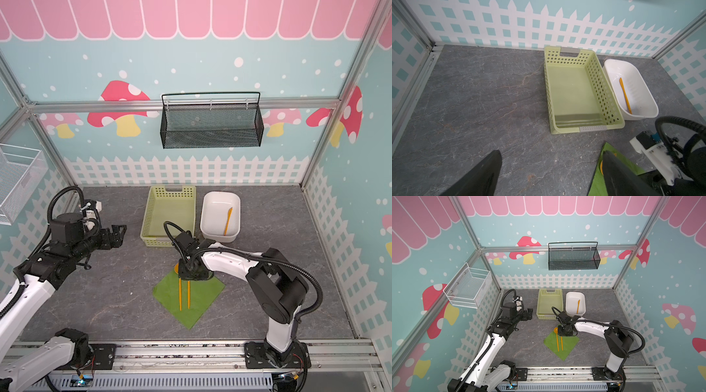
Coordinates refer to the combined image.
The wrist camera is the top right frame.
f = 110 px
From the tips of the fingers, how far forward along the approach axis is the pale yellow-green perforated basket at (572, 88)? [inches]
Answer:
13.2 inches
How far left/right must the TCP travel to sit in line with the pale yellow-green perforated basket at (572, 88)? [inches]
Answer:
3.5 inches right
